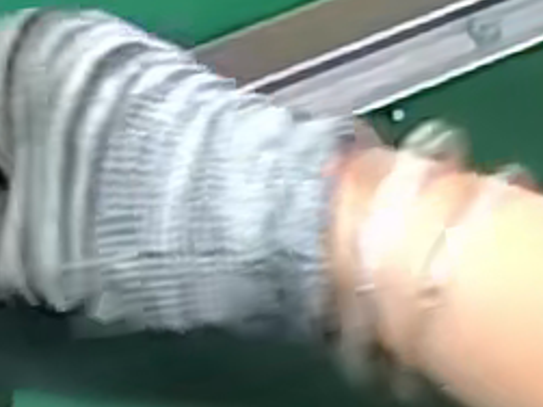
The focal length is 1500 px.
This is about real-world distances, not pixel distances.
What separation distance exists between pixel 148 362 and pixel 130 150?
0.109m

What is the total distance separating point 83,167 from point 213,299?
41 millimetres

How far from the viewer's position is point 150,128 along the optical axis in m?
0.328

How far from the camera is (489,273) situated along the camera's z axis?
29.9 cm

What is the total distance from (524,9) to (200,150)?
0.173 m

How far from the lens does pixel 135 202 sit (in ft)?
1.063

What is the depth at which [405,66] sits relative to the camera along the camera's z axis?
0.449m

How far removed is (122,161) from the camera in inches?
12.83

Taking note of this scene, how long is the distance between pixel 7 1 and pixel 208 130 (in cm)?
25.3

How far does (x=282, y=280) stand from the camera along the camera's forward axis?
32.1 cm

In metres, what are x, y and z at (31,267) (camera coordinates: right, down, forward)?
(-0.053, 0.014, 0.334)

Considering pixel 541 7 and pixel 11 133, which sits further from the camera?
pixel 541 7

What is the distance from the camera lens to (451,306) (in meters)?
0.307

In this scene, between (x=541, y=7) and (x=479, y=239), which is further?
(x=541, y=7)

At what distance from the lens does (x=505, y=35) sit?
0.456 metres

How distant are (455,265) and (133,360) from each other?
0.467 feet

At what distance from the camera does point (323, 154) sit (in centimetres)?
32.1

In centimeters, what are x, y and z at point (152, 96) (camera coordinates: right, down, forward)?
(-2.7, -2.4, 33.3)

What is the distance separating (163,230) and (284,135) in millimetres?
34

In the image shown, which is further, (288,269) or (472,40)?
(472,40)

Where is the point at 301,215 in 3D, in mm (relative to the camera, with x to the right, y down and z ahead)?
(6, 2, 316)

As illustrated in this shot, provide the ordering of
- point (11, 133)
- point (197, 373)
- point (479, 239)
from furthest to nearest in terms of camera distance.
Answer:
point (197, 373) > point (11, 133) > point (479, 239)

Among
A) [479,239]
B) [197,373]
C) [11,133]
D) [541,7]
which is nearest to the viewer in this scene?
[479,239]
